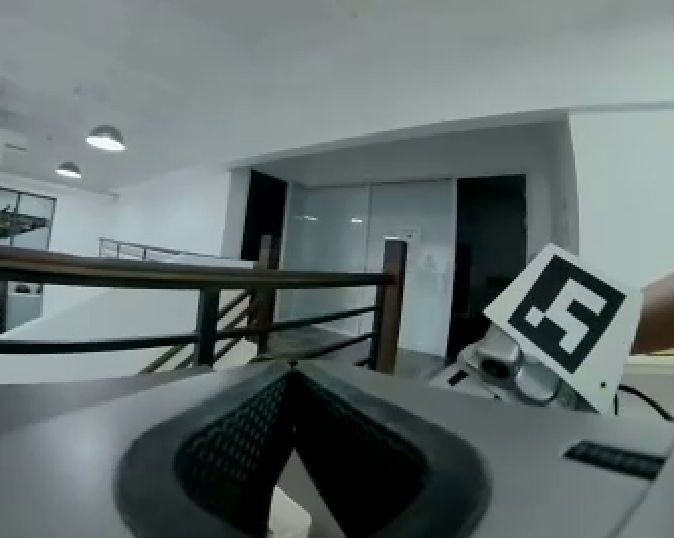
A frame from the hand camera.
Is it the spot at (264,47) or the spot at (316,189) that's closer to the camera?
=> the spot at (264,47)
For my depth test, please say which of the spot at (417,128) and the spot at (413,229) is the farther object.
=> the spot at (413,229)
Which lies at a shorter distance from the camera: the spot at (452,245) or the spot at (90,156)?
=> the spot at (452,245)
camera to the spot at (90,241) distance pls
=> ~19.0 ft
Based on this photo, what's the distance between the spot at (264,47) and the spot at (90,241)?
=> ~19.8 ft
